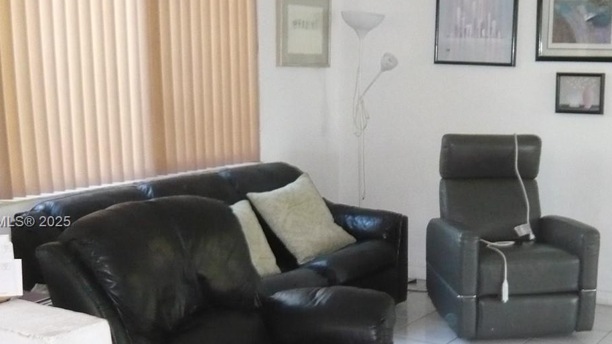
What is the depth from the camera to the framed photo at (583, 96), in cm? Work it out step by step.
Opposite edges: (555, 93), (604, 93)
Physical size across the view ~ 29.3 cm
Apparent size = 604 - 555 = 49 px
Focal length ~ 870 px
Distance = focal length * physical size / apparent size = 870 * 29.3 / 49 = 520.2 cm
